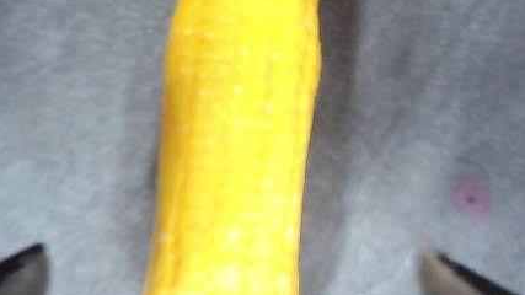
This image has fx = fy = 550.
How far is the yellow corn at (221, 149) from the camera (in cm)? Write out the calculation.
Actual span ≈ 3.7 cm
Opposite edges: (161, 144), (306, 157)
Span in the image = √((306 - 161)² + (157 - 144)²) = 146 px
Depth = focal length · actual span / span in the image = 550 · 3.7 / 146 = 13.9 cm
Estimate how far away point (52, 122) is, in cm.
16.7
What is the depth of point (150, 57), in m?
0.16
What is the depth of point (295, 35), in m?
0.13
